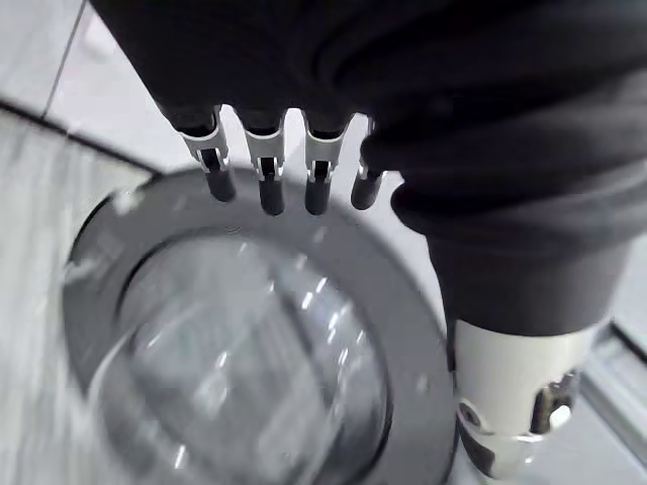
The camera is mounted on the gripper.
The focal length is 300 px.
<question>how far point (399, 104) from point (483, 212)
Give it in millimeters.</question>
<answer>Approx. 27 millimeters</answer>
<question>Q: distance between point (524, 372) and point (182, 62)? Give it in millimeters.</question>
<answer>Approx. 110 millimeters</answer>
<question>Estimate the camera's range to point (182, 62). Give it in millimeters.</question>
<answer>Approx. 70 millimeters</answer>
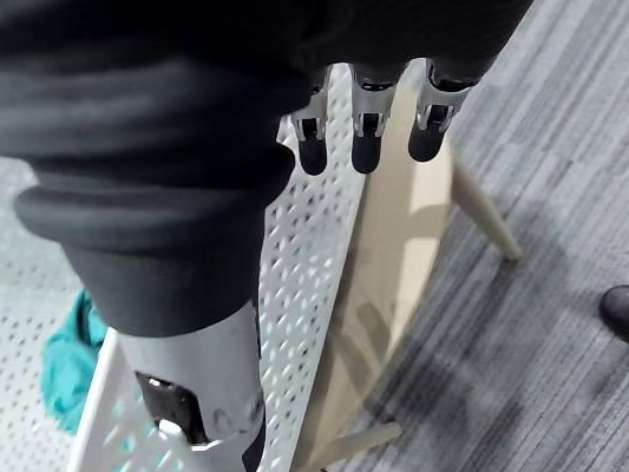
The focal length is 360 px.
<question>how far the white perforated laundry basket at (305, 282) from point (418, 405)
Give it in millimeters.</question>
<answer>Approx. 495 millimeters</answer>
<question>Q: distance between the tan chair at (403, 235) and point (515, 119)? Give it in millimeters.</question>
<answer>Approx. 501 millimeters</answer>
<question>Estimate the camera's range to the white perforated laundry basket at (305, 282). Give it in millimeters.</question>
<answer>Approx. 177 millimeters</answer>
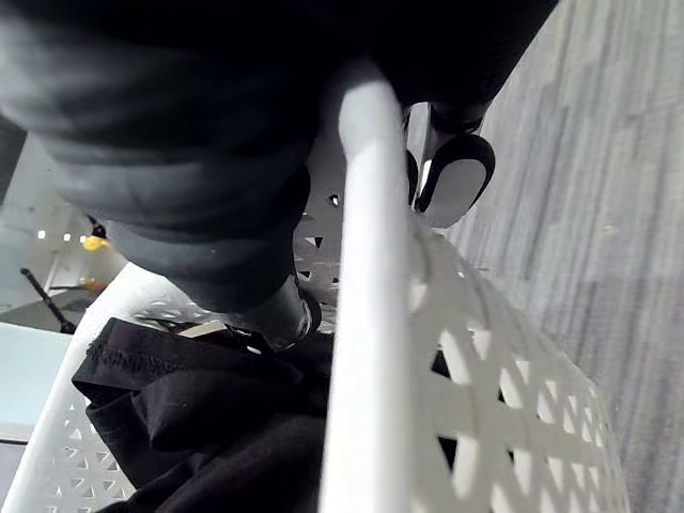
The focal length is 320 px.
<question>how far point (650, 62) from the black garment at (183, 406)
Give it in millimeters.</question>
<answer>Approx. 947 millimeters</answer>
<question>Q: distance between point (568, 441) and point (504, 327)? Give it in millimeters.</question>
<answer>Approx. 52 millimeters</answer>
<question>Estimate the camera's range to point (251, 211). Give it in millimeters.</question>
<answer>Approx. 60 millimeters</answer>
